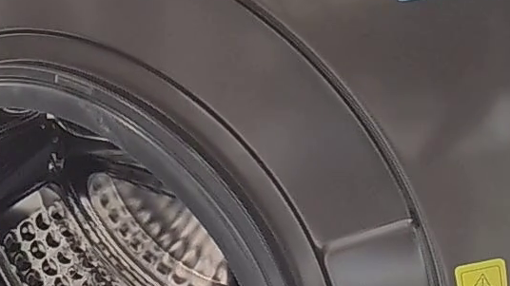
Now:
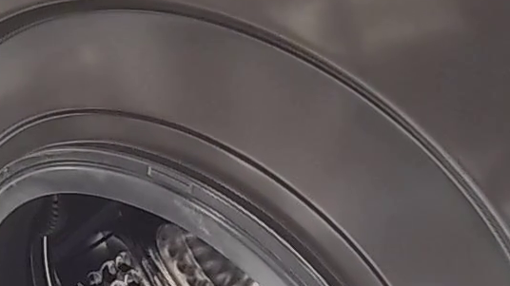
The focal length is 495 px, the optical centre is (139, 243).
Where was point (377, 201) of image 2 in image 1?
[248, 88]
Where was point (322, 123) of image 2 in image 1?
[197, 21]
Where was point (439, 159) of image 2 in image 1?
[294, 43]
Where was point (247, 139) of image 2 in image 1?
[139, 43]
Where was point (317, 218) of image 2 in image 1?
[201, 109]
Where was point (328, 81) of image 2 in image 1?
out of view
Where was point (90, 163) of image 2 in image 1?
[8, 80]
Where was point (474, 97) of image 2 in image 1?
out of view
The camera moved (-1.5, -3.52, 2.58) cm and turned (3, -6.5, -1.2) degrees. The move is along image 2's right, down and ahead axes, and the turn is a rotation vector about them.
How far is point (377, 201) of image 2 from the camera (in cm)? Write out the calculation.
In image 1: (248, 88)
Lens distortion: too large to triangulate
Depth by eye ≈ 15.3 cm
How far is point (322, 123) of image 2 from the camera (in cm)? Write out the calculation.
In image 1: (197, 21)
Lens distortion: too large to triangulate
Depth by eye ≈ 15.2 cm
